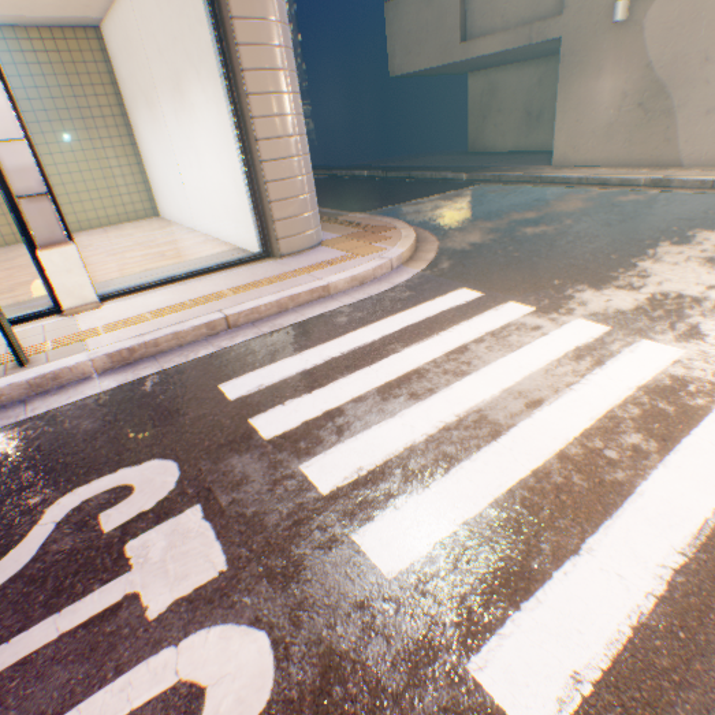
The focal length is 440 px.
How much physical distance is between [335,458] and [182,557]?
40.8 inches

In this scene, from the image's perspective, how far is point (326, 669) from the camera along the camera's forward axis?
1821 mm

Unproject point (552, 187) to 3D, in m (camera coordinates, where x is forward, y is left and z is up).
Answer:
(11.08, -5.09, 4.42)

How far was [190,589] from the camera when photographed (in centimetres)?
223

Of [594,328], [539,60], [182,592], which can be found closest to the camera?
[182,592]

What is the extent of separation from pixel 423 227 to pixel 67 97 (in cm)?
915

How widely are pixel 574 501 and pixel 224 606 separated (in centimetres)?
189

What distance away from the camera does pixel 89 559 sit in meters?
2.49

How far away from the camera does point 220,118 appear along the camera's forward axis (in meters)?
6.69

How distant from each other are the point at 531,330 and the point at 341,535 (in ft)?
9.35

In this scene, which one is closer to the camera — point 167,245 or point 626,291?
point 626,291

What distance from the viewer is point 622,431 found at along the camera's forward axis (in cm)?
281

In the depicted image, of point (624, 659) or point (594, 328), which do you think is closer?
point (624, 659)

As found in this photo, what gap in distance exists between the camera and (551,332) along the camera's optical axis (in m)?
4.13

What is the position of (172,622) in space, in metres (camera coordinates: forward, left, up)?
(2.09, 0.85, -1.23)

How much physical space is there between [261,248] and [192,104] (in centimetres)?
287

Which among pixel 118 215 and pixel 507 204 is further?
pixel 118 215

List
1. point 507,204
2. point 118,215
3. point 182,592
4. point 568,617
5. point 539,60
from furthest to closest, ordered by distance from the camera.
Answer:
1. point 539,60
2. point 118,215
3. point 507,204
4. point 182,592
5. point 568,617

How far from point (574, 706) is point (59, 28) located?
14.4 meters

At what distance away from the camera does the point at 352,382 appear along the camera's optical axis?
379 cm

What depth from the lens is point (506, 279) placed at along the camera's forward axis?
5.55m

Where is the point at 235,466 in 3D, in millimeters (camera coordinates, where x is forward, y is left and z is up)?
(3011, 817, -736)

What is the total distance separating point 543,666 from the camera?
1709 mm
